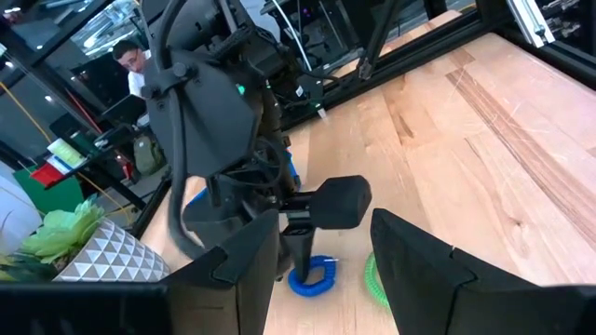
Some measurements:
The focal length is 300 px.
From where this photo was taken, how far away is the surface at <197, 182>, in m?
0.656 m

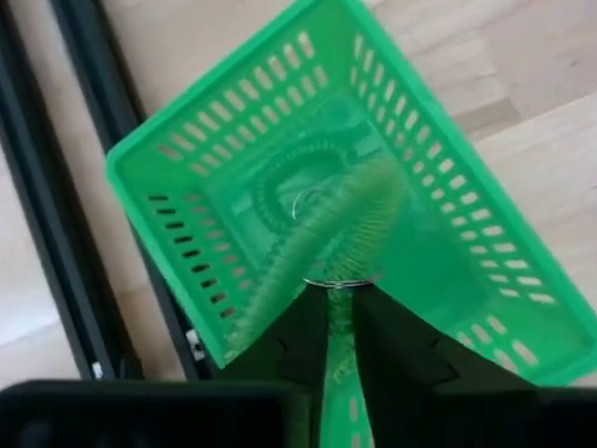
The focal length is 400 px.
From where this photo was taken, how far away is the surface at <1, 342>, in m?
0.225 m

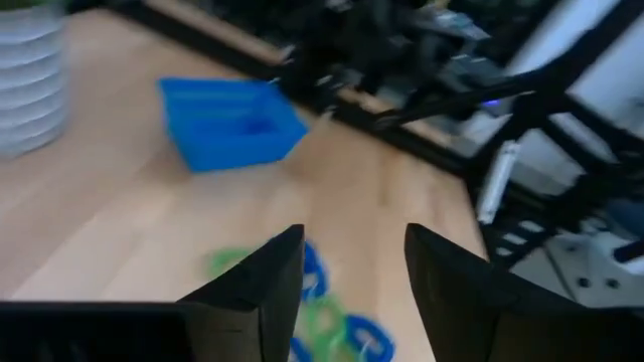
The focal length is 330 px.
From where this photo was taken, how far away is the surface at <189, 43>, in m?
0.560 m

